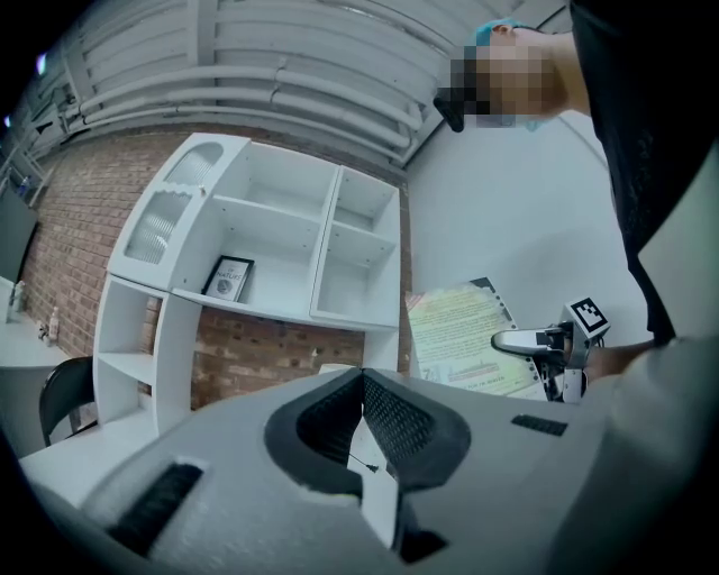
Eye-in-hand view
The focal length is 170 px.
From the lens, the point at [416, 247] is about 106.3 centimetres away.
From the lens, the point at [308, 170] is about 64.1 centimetres away.
From the lens, the point at [218, 384] is about 51.6 centimetres away.
From the lens, the point at [235, 349] is about 58.2 centimetres away.
From the lens, the point at [443, 266] is about 83.1 centimetres away.
